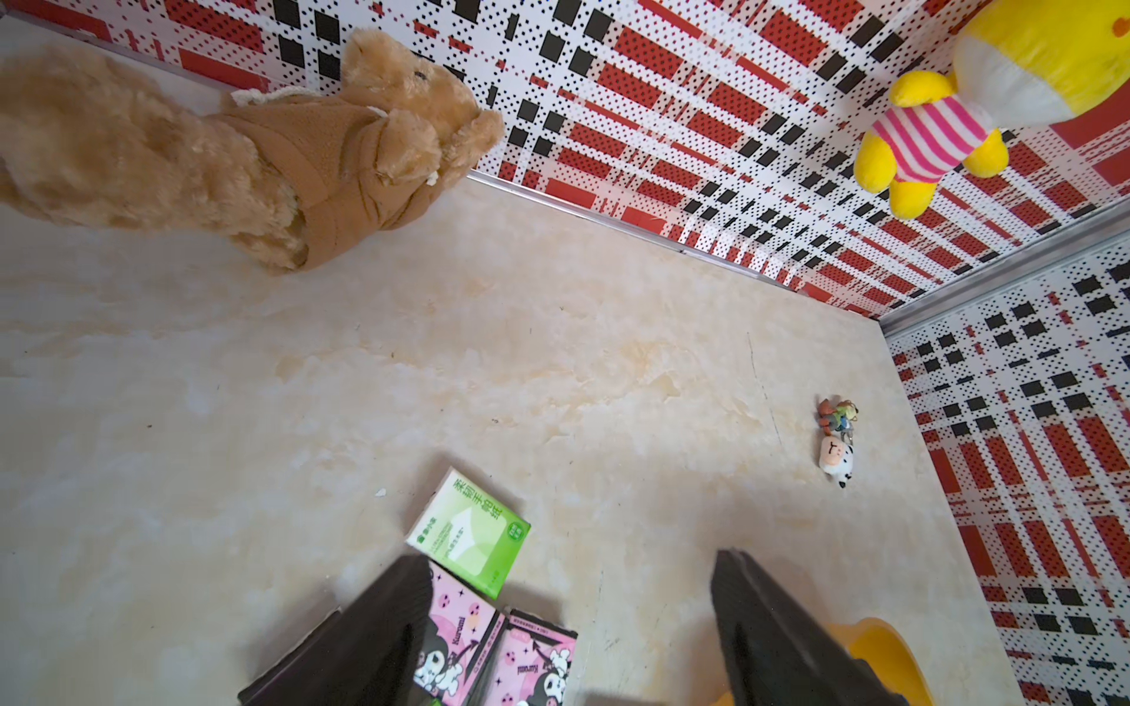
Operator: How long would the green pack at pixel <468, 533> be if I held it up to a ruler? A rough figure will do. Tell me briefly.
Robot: About 72 mm, I think.
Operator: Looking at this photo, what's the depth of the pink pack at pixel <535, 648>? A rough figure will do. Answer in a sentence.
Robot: The camera is 269 mm from the pink pack at pixel <535, 648>.
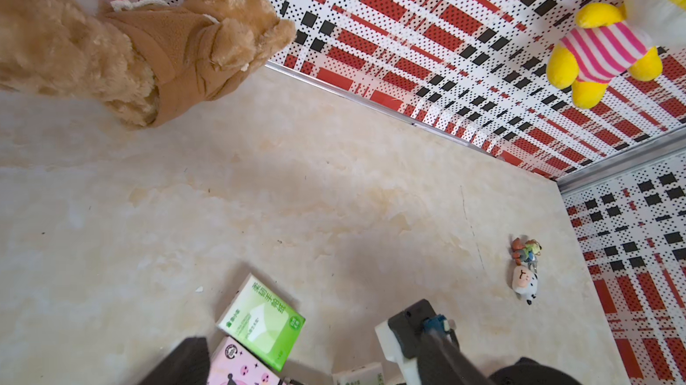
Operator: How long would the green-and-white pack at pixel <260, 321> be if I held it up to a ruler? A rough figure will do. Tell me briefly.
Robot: About 73 mm, I think.
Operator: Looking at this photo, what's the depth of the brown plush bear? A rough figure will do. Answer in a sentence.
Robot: The camera is 263 mm from the brown plush bear.
